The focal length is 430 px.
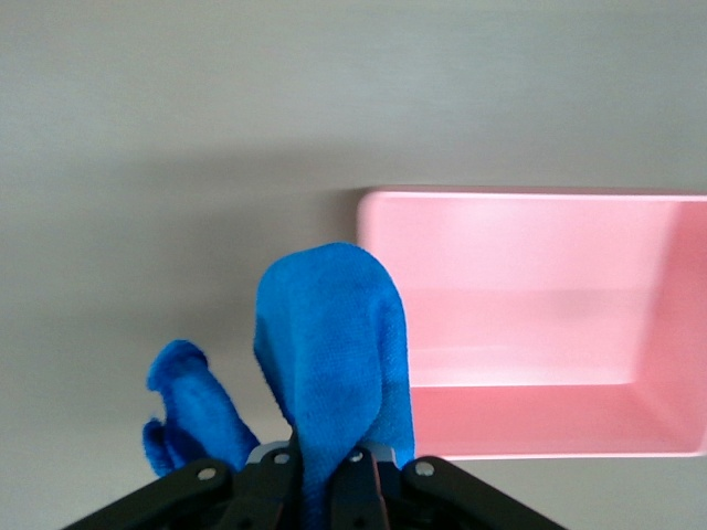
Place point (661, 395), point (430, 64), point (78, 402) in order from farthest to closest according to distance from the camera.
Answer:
point (78, 402) > point (661, 395) > point (430, 64)

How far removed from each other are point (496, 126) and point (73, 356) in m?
0.471

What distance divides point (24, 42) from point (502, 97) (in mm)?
396

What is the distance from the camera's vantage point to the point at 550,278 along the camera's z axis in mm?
419

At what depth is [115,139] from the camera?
37.0cm

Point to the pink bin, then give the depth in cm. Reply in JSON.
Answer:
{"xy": [530, 320], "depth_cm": 43.5}

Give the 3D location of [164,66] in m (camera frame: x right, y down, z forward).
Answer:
(-0.160, -0.166, 0.352)

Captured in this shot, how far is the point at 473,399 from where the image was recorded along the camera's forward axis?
45.2 cm

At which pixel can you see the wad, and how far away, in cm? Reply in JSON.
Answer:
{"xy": [331, 353], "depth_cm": 12.3}

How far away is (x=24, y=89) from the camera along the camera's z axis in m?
0.355

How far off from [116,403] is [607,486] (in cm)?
57.9

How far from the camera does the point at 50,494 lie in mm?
493

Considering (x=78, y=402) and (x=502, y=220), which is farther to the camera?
(x=78, y=402)

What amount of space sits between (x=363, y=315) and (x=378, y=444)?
0.040 meters

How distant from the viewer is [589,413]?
0.437 metres

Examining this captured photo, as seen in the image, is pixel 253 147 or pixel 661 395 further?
pixel 661 395

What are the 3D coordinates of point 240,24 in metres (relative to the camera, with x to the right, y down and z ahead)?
(-0.094, -0.196, 0.344)

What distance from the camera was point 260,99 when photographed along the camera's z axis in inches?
14.27

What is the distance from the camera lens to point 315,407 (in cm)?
11.7
